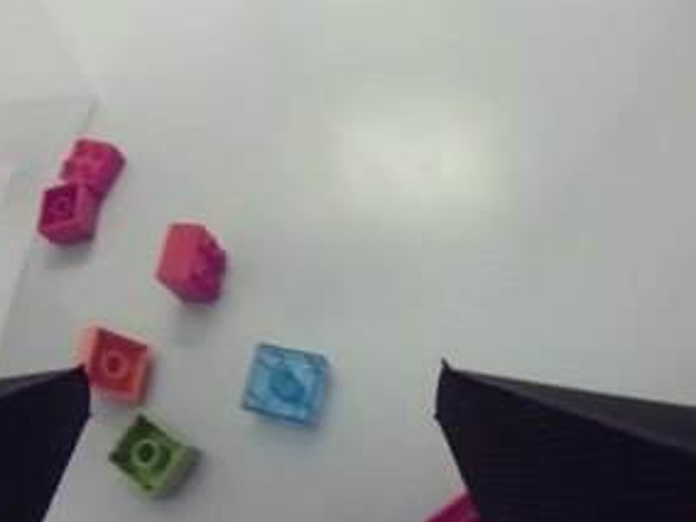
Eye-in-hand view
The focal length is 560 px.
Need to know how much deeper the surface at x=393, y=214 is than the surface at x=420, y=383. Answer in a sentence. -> The depth gap between the surface at x=420, y=383 and the farther surface at x=393, y=214 is 4.0 centimeters.
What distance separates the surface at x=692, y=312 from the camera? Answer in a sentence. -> The surface at x=692, y=312 has a depth from the camera of 24.6 centimeters.
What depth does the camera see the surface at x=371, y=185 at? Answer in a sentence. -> From where the picture was taken, the surface at x=371, y=185 is about 30.6 centimeters away.
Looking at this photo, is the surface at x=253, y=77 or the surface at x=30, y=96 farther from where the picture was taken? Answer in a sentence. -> Of the surface at x=253, y=77 and the surface at x=30, y=96, the one sitting further away is the surface at x=253, y=77.
